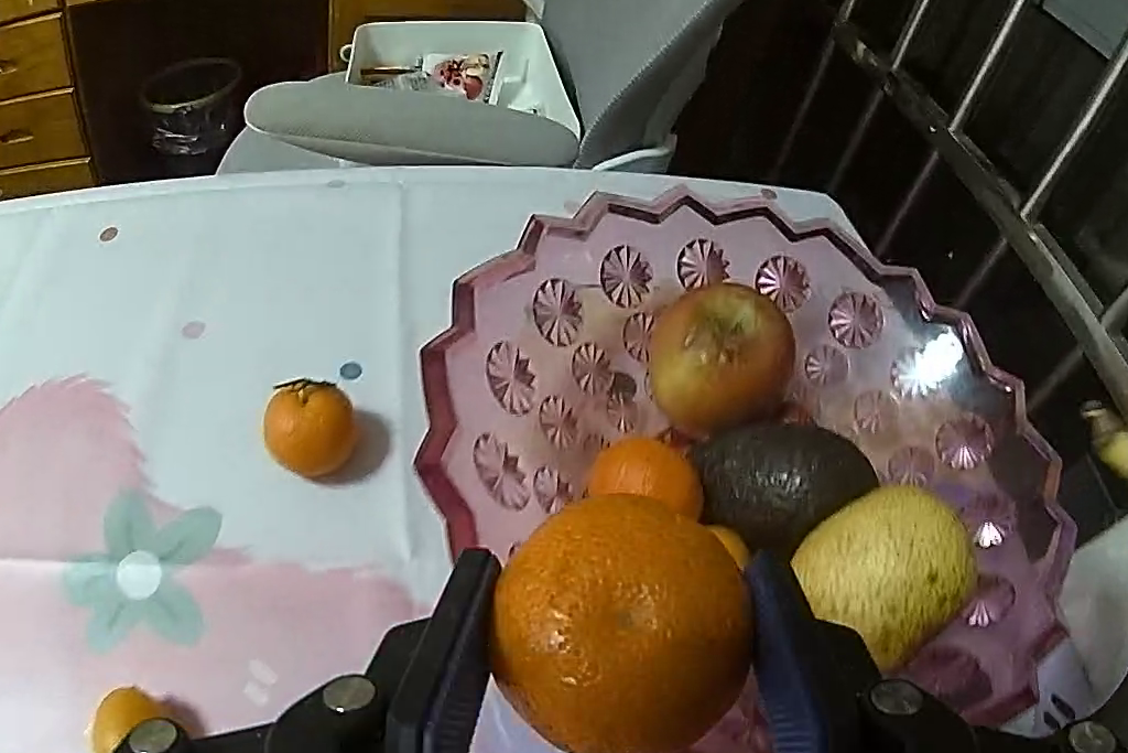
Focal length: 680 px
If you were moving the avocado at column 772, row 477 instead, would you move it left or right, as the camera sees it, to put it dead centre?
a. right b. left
b. left
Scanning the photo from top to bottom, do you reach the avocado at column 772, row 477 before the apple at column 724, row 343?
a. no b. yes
a. no
